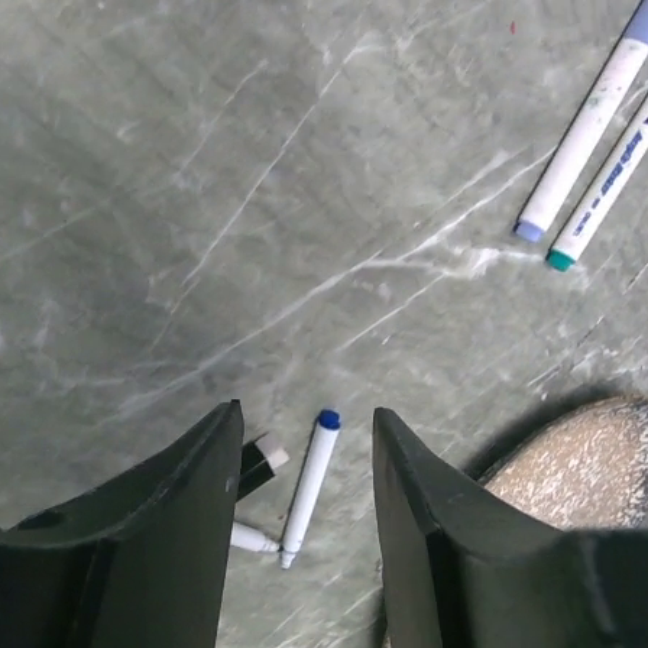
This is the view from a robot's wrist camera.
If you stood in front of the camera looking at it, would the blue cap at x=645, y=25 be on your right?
no
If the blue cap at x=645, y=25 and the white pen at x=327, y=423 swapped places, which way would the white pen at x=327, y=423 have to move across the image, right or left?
right
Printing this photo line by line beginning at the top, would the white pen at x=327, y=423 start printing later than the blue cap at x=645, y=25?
yes
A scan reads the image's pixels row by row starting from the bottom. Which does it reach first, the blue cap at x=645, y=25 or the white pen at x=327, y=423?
the white pen
